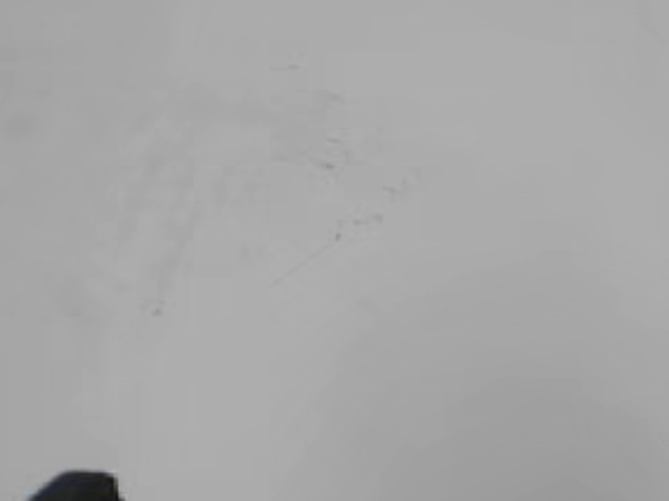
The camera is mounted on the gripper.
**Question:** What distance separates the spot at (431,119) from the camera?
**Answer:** Its depth is about 49.4 centimetres.

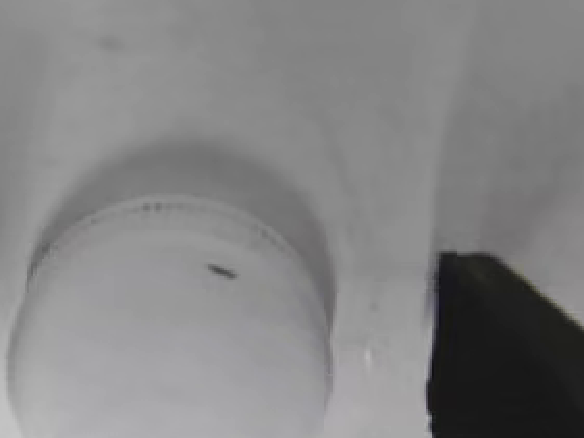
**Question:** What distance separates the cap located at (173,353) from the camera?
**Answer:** Its depth is about 12.5 centimetres.

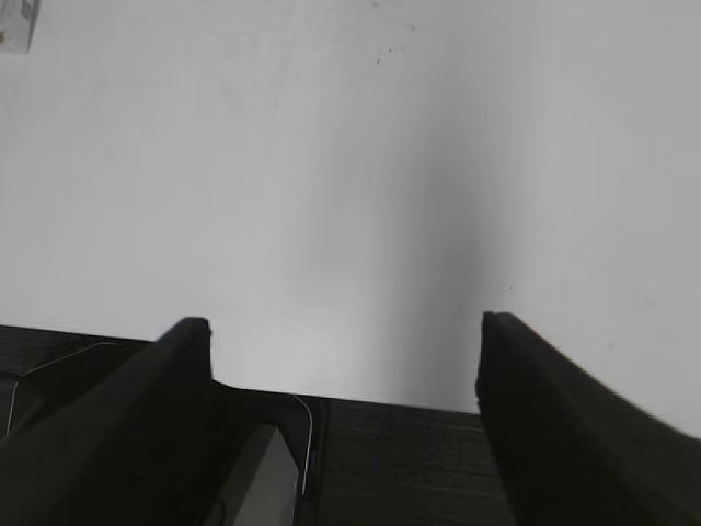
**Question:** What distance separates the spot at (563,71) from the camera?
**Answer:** Its depth is about 35.0 centimetres.

